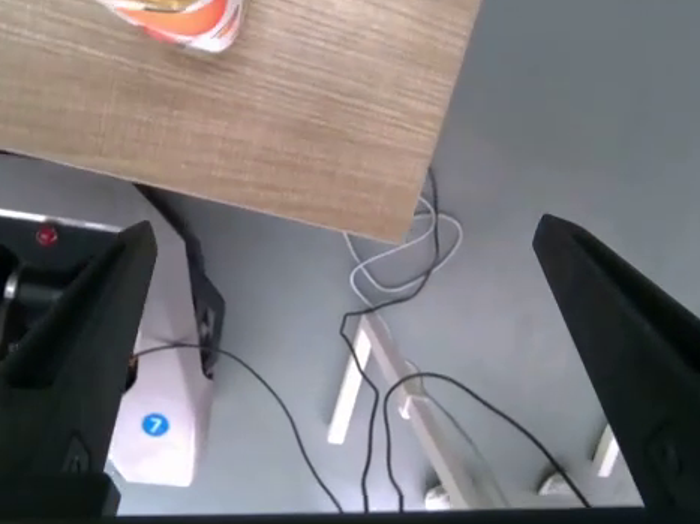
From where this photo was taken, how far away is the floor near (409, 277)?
Roughly 115.0 cm.
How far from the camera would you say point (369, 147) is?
Roughly 29.9 cm.
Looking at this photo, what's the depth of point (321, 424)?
Roughly 121.5 cm.
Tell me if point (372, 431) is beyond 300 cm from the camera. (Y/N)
N.
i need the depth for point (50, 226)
Roughly 75.6 cm.
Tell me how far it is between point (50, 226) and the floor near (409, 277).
Roughly 74.4 cm.
